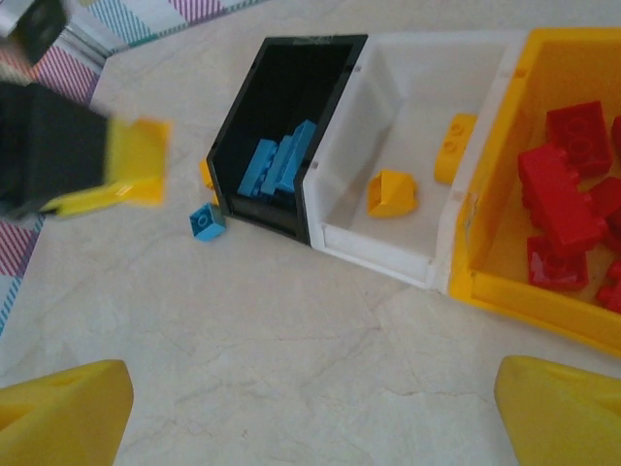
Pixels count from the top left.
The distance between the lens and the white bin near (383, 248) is 11 inches.
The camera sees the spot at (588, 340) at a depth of 9 inches.
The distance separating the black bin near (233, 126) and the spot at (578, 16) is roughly 12 inches.
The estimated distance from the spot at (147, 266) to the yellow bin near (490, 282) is 16 inches.
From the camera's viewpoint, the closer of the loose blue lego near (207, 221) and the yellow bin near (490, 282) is the yellow bin.
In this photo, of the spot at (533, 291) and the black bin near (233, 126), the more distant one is the black bin near (233, 126).
